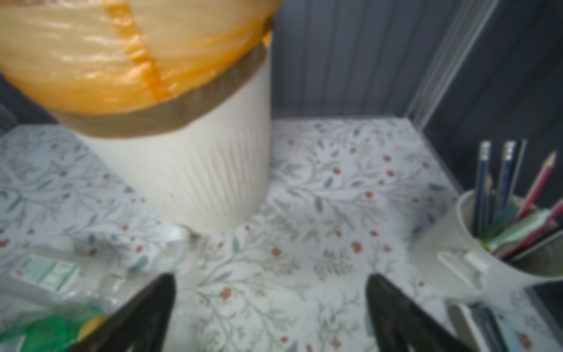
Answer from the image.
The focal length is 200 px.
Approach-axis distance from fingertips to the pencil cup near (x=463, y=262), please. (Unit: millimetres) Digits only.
84
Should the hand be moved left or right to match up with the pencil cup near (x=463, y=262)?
right
